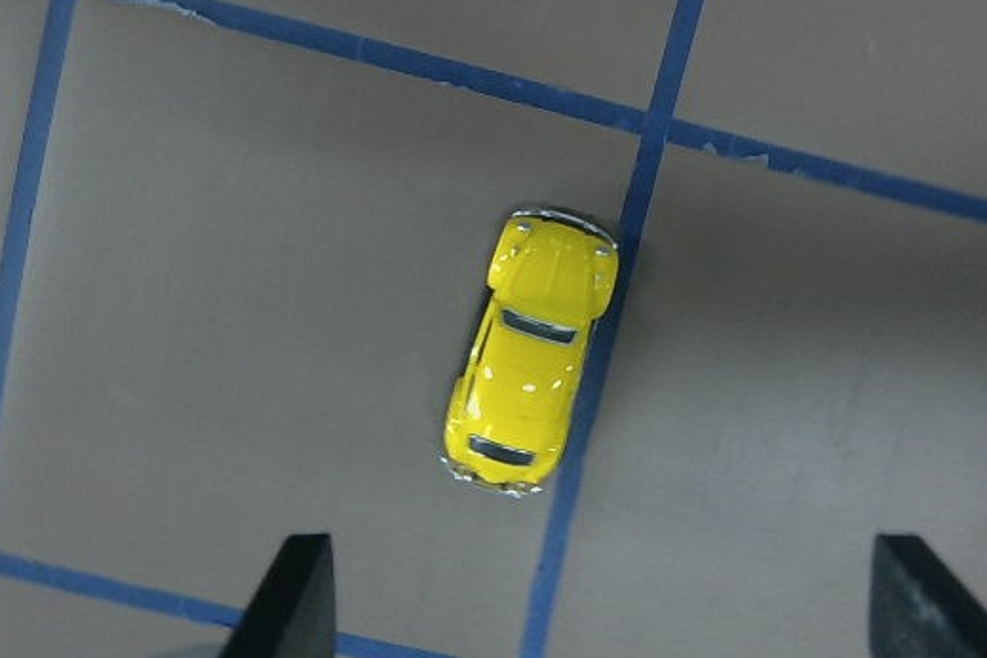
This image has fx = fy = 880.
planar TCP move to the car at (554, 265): Left by 4 mm; up by 30 mm
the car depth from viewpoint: 317 mm
